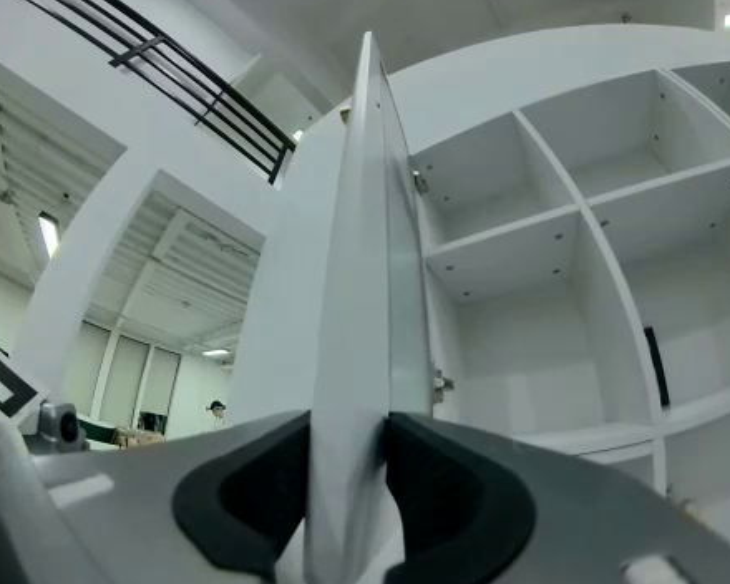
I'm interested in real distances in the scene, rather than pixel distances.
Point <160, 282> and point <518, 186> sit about 3.43 m from each other.
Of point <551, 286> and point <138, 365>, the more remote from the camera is point <138, 365>.
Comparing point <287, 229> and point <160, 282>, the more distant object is point <160, 282>.
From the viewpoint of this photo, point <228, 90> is 1.64 m away.
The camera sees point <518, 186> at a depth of 0.60 m.
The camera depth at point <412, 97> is 1.19 m.
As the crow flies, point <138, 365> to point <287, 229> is 6.34 m.
